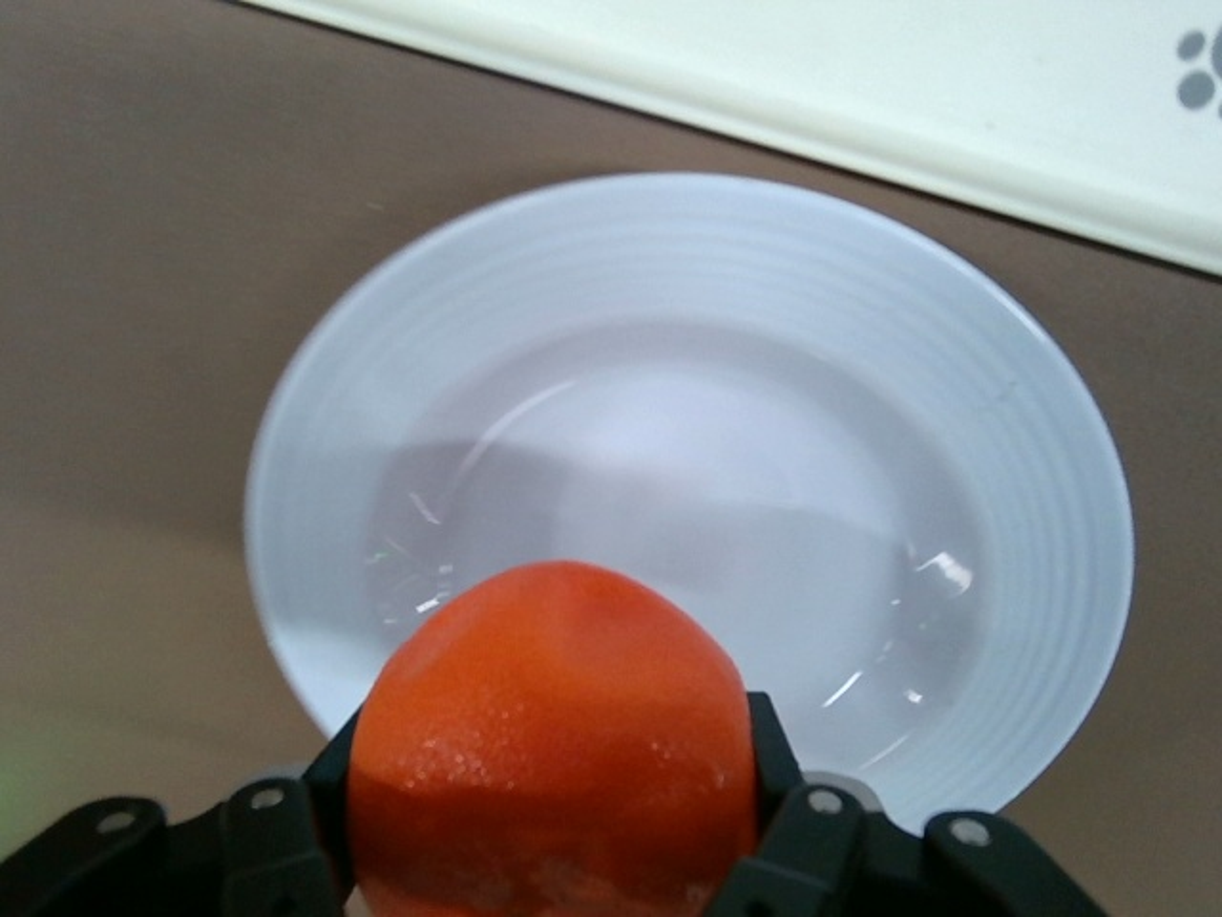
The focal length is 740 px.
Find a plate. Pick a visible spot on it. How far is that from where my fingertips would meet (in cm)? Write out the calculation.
Where the fingertips would meet: at (570, 746), depth ≈ 16.4 cm
Plate: at (1041, 478), depth ≈ 16.8 cm
Forward = object depth - fingertip depth = 16.8 - 16.4 = 0.4 cm
Right of the fingertips ≈ 10.8 cm
Down from the fingertips ≈ -6.0 cm
Distance = √(forward² + right² + down²) = √(0.4² + 10.8² + (-6.0)²) = 12.4 cm
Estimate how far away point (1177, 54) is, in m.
0.14
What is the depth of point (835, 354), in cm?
16.9
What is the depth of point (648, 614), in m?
0.13
